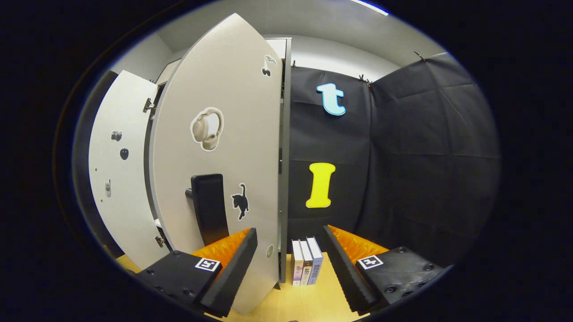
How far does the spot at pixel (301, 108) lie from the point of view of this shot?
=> 83.5 centimetres.
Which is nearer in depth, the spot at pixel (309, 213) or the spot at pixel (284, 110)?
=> The spot at pixel (284, 110).
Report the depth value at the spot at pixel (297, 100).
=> 83.3 centimetres.
